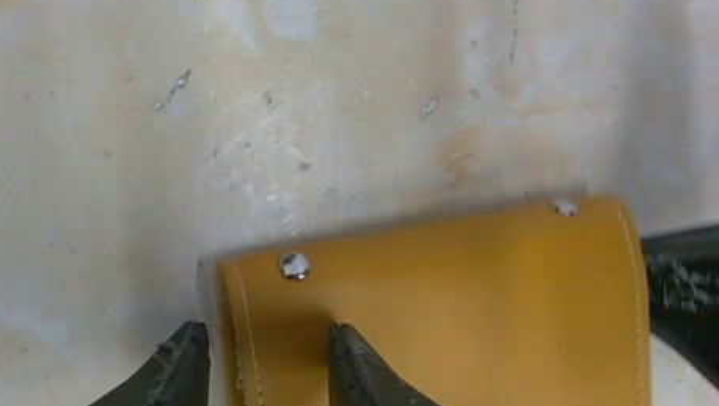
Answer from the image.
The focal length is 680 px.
How much distance separates the camera from the spot at x=624, y=24? Measure in inches.
Answer:
7.6 inches
How far is the spot at x=201, y=278 to the spot at x=275, y=52? Measure in inches.
Answer:
2.1 inches
How long would a straight line from the spot at x=713, y=367 to the spot at x=682, y=342 be? Measure in inches.
Answer:
0.3 inches
Ranking the spot at x=201, y=278 and the spot at x=682, y=342 by distance from the camera, which comes out farther?
Answer:
the spot at x=682, y=342
What's the camera depth reading for the spot at x=182, y=162? Measure in inches.
Answer:
5.7 inches
what is distance of the spot at x=713, y=367 to the camera
Measure in inches.
Answer:
6.7 inches
Find the depth of the spot at x=275, y=52. Measure in inches.
Answer:
5.9 inches
Can you tell how far the spot at x=396, y=267 is from the camera? Measure in inches.
Answer:
6.2 inches
